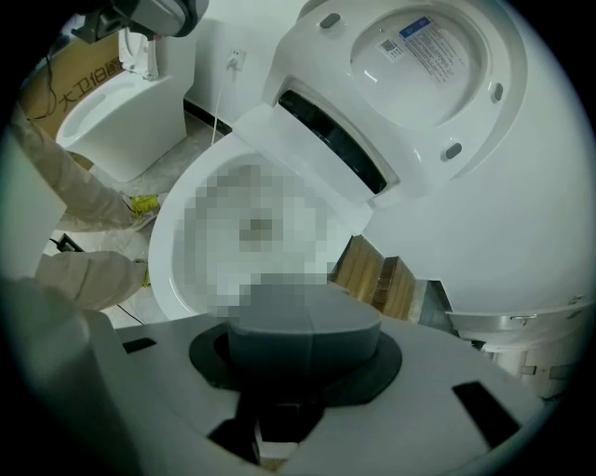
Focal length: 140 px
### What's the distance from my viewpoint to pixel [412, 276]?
86.8 cm

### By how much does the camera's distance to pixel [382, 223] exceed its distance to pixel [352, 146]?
42.6 cm

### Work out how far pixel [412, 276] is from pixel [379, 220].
61.2 cm

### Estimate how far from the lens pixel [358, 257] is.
80.1 cm

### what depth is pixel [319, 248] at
33.4 cm

